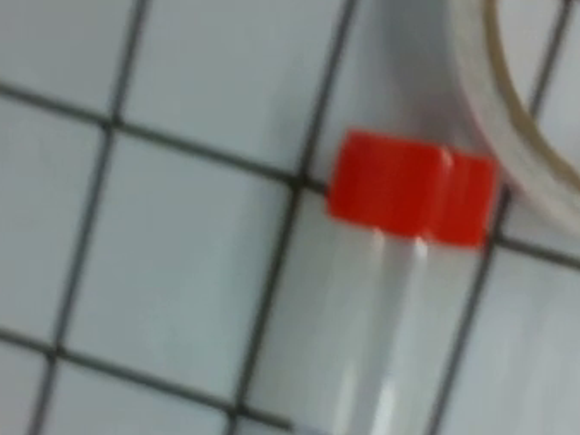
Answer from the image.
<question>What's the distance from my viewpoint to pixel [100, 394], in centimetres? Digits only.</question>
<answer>21.0</answer>
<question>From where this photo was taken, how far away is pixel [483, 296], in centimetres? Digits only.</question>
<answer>20.5</answer>
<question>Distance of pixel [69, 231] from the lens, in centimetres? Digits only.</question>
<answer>20.9</answer>
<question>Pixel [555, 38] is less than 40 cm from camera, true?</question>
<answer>Yep.</answer>
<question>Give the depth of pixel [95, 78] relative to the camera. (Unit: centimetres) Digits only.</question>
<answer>20.8</answer>
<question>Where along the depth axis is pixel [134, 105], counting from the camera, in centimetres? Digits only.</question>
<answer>20.8</answer>
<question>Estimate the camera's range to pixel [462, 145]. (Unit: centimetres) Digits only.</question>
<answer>20.4</answer>
